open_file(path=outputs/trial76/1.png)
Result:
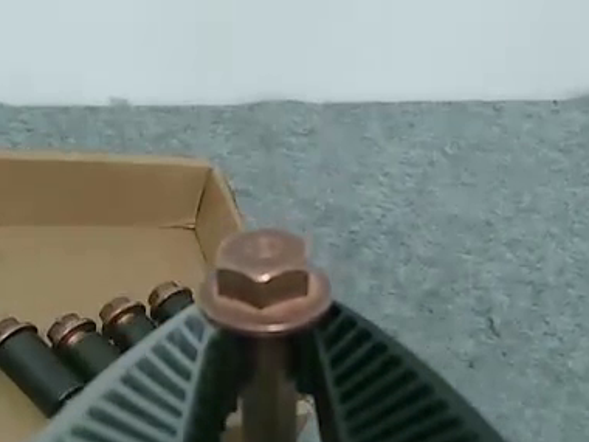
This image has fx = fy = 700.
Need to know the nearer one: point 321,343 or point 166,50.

Looks like point 321,343.

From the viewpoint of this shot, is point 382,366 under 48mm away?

nope

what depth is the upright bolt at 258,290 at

About 114mm.

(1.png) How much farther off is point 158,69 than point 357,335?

Approximately 404mm.

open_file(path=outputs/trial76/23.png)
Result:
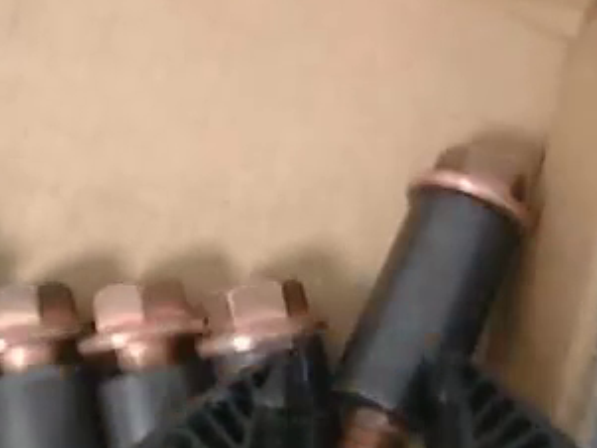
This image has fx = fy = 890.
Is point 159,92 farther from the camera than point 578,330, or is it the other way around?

point 159,92

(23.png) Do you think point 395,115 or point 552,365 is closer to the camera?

That's point 552,365.

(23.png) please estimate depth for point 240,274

Somewhere near 169mm.

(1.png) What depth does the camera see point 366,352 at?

108mm from the camera.

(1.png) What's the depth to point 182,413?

Looks like 96mm.

